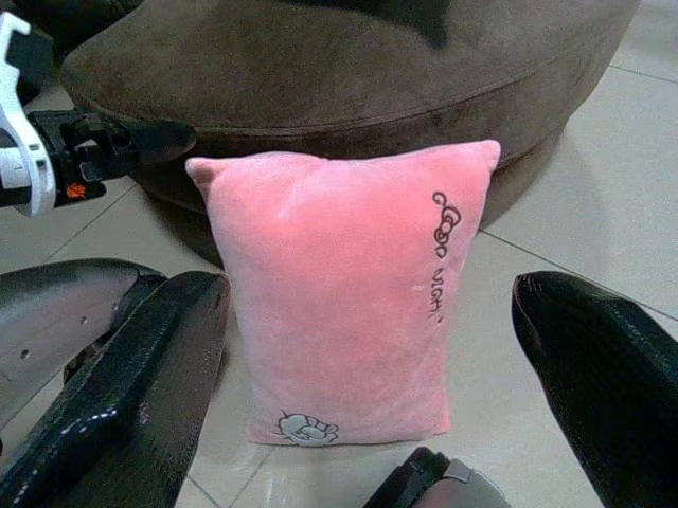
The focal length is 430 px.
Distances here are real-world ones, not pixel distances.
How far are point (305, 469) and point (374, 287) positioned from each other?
0.979 feet

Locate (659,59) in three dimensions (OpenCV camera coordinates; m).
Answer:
(0.683, -0.408, 0.901)

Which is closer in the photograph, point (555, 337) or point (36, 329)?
point (555, 337)

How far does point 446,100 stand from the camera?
40.3 cm

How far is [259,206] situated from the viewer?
372 mm

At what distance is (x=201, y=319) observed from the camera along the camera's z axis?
8.4 cm

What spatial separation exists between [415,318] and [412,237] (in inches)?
3.28

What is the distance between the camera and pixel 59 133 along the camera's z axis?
259 millimetres

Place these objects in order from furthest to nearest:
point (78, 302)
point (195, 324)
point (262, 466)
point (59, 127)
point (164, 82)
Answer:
point (262, 466), point (164, 82), point (78, 302), point (59, 127), point (195, 324)

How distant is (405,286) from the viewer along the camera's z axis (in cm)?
38.8

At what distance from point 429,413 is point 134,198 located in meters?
0.699

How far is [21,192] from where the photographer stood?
0.824 feet

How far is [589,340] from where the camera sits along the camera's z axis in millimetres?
73

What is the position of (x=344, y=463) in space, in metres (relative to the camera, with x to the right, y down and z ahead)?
(0.009, 0.267, 0.538)

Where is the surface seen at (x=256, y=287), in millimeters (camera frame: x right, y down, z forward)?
(-75, 34, 399)

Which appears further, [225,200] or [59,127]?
[225,200]

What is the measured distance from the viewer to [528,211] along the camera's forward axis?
721mm

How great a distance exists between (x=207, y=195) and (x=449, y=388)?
1.307ft

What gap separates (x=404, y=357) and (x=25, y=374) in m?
0.312

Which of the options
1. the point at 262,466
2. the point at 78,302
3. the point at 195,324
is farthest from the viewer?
the point at 262,466

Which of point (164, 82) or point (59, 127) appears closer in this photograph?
point (59, 127)

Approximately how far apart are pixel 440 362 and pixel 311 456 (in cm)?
21.8

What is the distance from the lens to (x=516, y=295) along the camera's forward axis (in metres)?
0.099
